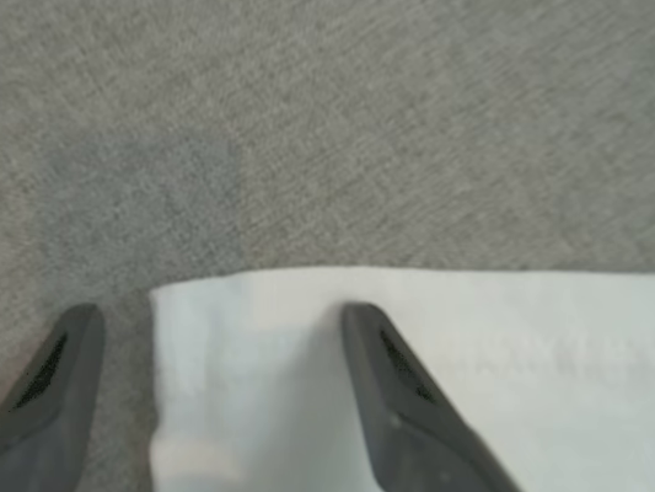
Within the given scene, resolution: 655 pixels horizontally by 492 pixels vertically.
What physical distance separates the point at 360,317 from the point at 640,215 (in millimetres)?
73

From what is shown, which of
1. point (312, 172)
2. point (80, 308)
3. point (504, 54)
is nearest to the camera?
point (80, 308)

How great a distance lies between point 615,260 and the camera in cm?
13.4

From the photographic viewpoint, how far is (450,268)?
0.119 meters

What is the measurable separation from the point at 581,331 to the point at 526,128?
0.043m

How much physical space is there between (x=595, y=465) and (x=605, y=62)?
8.6 cm

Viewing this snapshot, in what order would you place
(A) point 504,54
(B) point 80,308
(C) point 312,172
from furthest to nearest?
1. (A) point 504,54
2. (C) point 312,172
3. (B) point 80,308

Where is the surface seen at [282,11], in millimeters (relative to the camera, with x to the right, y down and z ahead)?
(-9, -44, 116)

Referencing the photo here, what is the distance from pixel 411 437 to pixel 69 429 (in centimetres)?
4.6

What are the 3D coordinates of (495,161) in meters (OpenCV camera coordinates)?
(0.033, -0.016, 0.127)

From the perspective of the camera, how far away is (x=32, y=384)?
80mm

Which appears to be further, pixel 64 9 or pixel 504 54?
pixel 504 54

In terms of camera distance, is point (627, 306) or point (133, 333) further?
point (627, 306)

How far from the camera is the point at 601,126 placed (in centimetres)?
13.8

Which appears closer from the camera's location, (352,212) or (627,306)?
(352,212)

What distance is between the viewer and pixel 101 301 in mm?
94

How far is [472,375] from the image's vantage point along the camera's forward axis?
0.120 m

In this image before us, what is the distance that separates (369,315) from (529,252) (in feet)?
0.137

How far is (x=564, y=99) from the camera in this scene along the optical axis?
0.135 meters

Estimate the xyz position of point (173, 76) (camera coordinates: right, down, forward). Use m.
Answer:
(-0.027, -0.030, 0.106)

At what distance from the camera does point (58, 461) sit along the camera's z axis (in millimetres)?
75

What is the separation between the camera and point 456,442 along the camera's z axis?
0.077m

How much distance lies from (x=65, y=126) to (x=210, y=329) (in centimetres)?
4.2
